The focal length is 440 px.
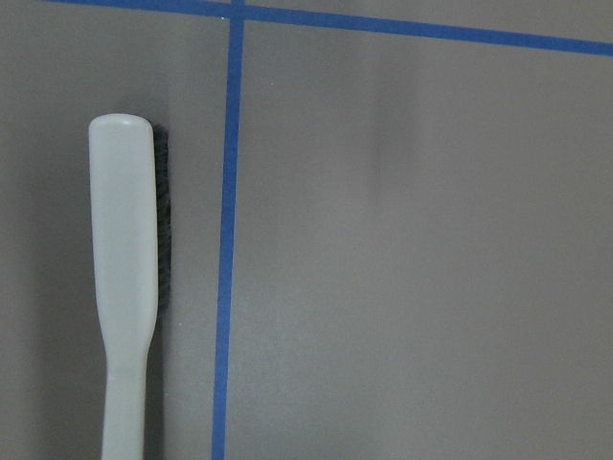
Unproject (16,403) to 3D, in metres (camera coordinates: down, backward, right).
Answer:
(0.130, -0.327, -0.216)

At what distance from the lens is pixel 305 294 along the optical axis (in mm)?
340

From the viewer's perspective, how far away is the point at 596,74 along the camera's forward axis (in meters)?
0.34

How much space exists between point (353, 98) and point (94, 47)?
0.612 feet

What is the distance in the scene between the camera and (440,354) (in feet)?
1.17

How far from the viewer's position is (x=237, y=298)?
0.34 m

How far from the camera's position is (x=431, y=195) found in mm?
342

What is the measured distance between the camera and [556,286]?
1.177ft

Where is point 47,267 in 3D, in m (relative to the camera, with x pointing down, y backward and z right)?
(0.028, -0.320, -0.188)

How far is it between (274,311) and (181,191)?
0.11m

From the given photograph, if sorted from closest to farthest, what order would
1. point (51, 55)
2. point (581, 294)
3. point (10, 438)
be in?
point (51, 55) → point (10, 438) → point (581, 294)

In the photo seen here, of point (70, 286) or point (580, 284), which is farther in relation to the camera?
point (580, 284)

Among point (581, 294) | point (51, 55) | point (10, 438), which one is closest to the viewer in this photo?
point (51, 55)

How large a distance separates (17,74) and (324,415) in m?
0.34

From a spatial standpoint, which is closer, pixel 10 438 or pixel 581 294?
pixel 10 438

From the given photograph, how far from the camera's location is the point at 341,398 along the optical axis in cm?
35.1

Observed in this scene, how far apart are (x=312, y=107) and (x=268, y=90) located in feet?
0.11

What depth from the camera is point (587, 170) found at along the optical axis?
35.1 centimetres

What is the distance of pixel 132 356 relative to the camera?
0.974ft

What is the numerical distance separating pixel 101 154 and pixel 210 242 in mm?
96

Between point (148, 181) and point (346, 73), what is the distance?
161 mm

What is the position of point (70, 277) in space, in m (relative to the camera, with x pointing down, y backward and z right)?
(0.036, -0.322, -0.173)

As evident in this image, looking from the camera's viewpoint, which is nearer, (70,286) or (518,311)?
(70,286)
